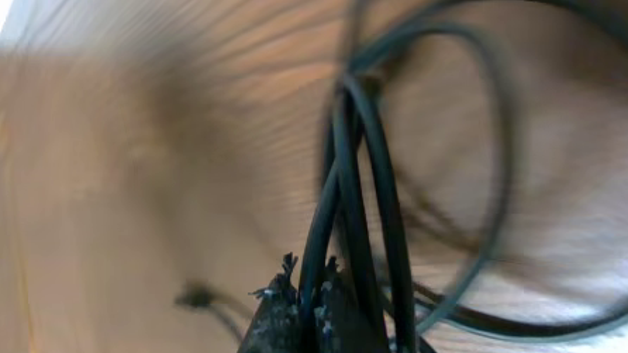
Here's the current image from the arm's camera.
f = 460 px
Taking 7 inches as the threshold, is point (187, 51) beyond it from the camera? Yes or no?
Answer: yes
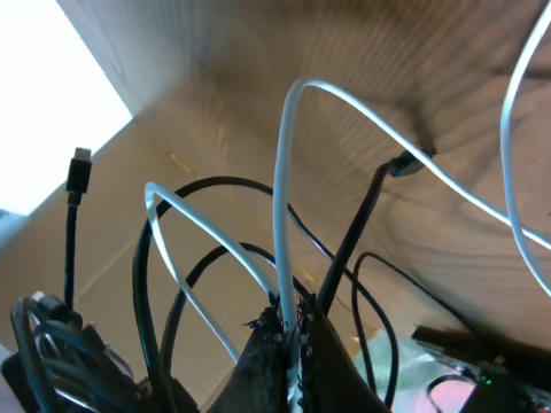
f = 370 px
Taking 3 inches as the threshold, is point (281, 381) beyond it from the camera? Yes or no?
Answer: no
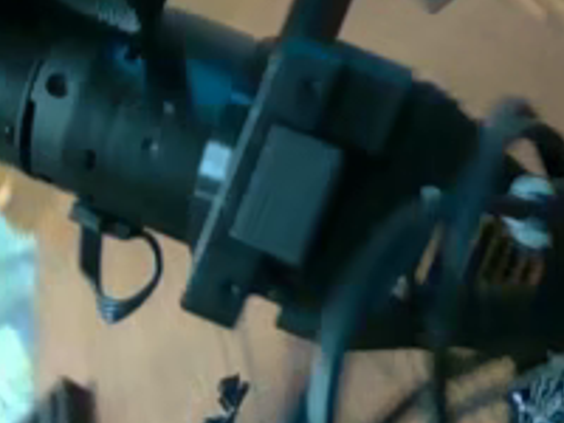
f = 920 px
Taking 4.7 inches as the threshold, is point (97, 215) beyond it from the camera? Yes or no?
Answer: yes
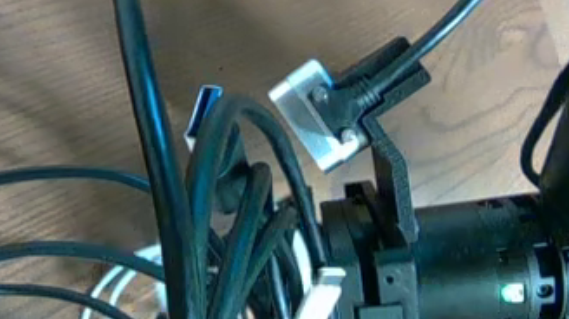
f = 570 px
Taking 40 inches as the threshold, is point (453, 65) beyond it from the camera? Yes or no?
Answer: no
